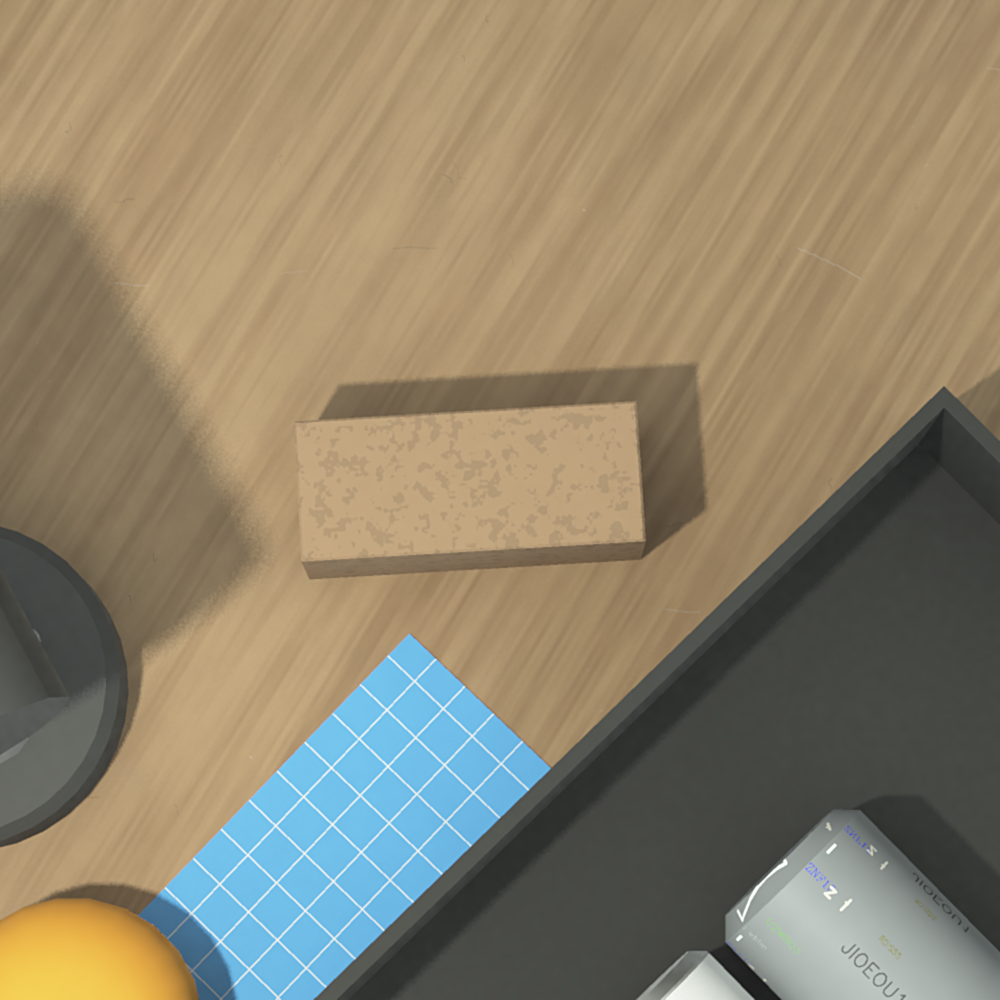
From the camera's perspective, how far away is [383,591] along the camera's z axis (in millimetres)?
1200

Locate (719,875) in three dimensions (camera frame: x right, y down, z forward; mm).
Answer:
(73, 125, 1182)

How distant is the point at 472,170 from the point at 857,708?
0.742 feet

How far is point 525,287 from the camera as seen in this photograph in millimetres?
1215

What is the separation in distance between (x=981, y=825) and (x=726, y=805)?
0.09m

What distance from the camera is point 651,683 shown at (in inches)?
44.07

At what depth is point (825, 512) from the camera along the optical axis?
1127 millimetres

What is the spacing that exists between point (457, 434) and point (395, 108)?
0.438 feet

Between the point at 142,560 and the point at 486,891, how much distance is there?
161 mm

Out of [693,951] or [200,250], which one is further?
[200,250]

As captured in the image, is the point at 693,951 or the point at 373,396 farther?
the point at 373,396

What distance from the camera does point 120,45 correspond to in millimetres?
1228

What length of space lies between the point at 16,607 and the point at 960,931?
0.33 meters

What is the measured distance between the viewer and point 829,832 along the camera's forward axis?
113.1 cm

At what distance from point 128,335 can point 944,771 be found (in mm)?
313

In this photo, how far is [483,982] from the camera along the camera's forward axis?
1177 millimetres

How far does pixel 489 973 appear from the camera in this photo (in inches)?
46.37

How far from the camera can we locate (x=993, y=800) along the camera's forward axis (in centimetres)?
118.6

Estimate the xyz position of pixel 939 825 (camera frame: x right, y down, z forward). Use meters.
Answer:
(0.146, 0.108, 1.184)

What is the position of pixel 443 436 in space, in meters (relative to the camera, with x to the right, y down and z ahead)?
(-0.018, -0.021, 1.158)
